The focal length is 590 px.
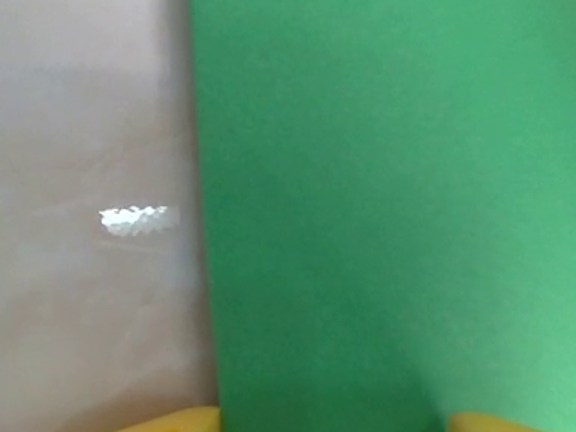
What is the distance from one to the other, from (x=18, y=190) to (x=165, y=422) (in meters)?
0.038

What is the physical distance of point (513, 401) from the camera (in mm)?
122

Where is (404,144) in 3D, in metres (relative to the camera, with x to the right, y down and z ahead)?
(0.021, -0.013, 0.106)

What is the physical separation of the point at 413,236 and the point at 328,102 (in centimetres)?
3.0

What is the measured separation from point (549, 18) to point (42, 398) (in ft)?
0.391

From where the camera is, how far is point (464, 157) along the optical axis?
0.113 metres

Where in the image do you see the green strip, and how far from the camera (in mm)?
[431,159], 109 mm

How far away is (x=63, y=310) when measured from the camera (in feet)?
0.278

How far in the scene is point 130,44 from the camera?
0.086 m

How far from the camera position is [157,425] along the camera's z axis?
84 mm

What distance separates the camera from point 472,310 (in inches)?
4.51

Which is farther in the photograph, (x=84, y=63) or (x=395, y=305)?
(x=395, y=305)

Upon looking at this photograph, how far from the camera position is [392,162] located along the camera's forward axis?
0.105m

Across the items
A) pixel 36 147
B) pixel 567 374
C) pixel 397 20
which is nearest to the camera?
pixel 36 147

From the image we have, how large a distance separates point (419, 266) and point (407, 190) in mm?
14

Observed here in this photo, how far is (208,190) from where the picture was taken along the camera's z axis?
9.2 centimetres

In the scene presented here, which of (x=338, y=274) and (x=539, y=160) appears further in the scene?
(x=539, y=160)

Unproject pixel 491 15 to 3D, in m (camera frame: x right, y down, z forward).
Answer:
(0.040, -0.040, 0.114)
